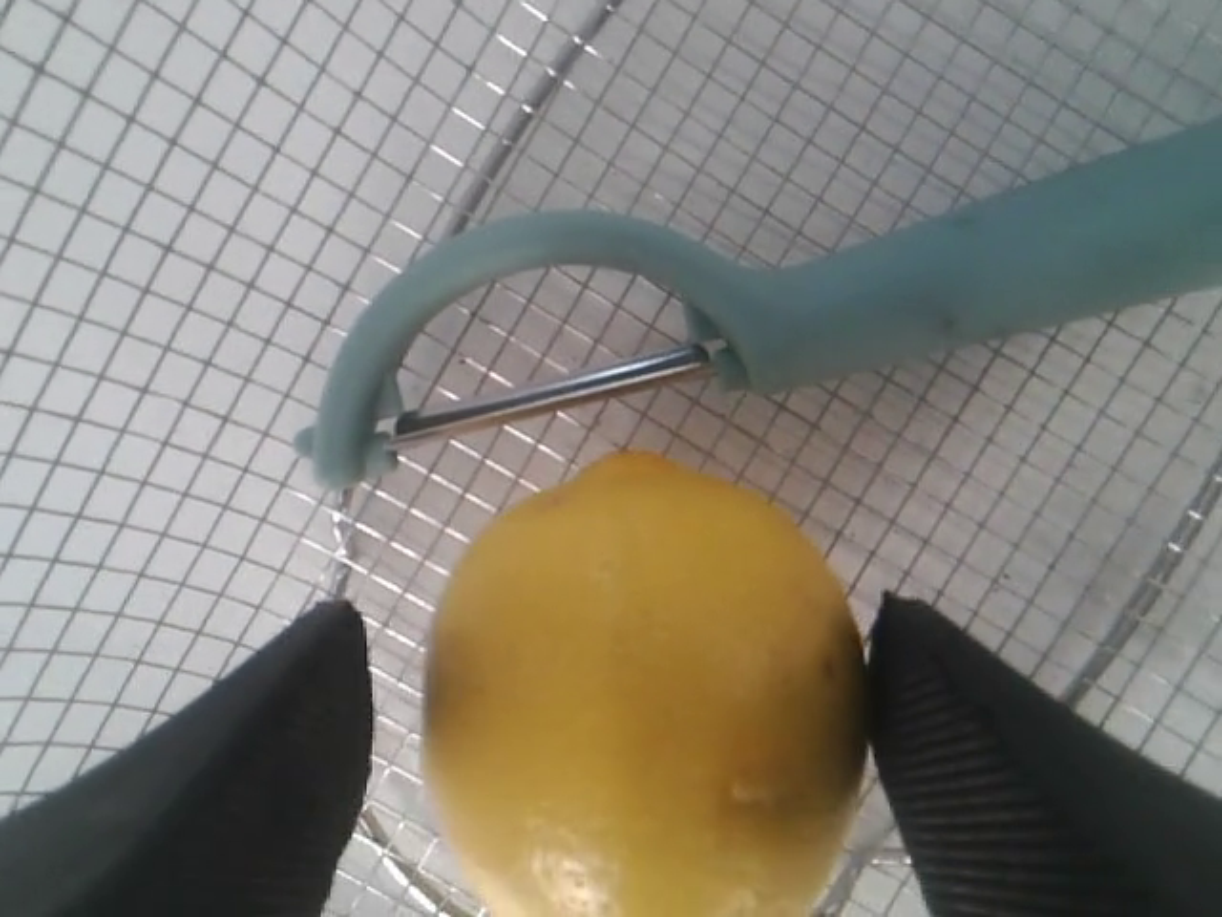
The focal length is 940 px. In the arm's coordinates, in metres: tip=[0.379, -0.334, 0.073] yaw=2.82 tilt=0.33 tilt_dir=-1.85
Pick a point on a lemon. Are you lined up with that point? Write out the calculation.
Lemon: pixel (648, 688)
Going straight down, the gripper lands at: (621, 667)
Offset right in the picture ≈ 0.003 m
Offset up in the picture ≈ 0.004 m
Picture right, in the arm's axes = (cos(yaw), sin(yaw)) = (cos(2.82), sin(2.82)) = (-0.949, 0.316)
Picture up, in the arm's axes = (-sin(yaw), cos(yaw)) = (-0.316, -0.949)
Move = offset right × picture right + offset up × picture up = 0.003 × (-0.949, 0.316) + 0.004 × (-0.316, -0.949) = (-0.004, -0.003) m
Goal = tip + move = (0.379, -0.334) + (-0.004, -0.003) = (0.375, -0.337) m
Length of the move = √((-0.004)² + (-0.003)²) = 0.005 m
Lined up (within 0.02 m)? 0.005 < 0.02, so yes
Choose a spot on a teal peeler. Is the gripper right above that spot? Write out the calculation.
Teal peeler: pixel (919, 287)
Going straight down, the gripper lands at: (621, 667)
Offset right in the picture ≈ 0.041 m
Offset up in the picture ≈ 0.051 m
Picture right, in the arm's axes = (cos(yaw), sin(yaw)) = (cos(2.82), sin(2.82)) = (-0.949, 0.316)
Picture up, in the arm's axes = (-sin(yaw), cos(yaw)) = (-0.316, -0.949)
Move = offset right × picture right + offset up × picture up = 0.041 × (-0.949, 0.316) + 0.051 × (-0.316, -0.949) = (-0.055, -0.035) m
Goal = tip + move = (0.379, -0.334) + (-0.055, -0.035) = (0.324, -0.369) m
Length of the move = √((-0.055)² + (-0.035)²) = 0.065 m
Lined up (within 0.02 m)? 0.065 ≥ 0.02, so no
